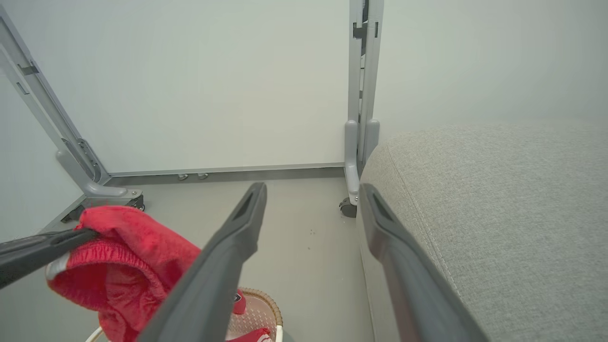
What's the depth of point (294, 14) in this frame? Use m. Estimated at 0.578 metres.
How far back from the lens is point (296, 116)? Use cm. Maybe 73.2 centimetres.
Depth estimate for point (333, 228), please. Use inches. Approximately 26.6 inches.
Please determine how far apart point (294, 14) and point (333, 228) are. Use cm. Straight line: 58.0 centimetres.
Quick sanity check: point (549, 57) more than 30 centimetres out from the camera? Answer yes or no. Yes.
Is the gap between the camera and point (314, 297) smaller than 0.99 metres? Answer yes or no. Yes.
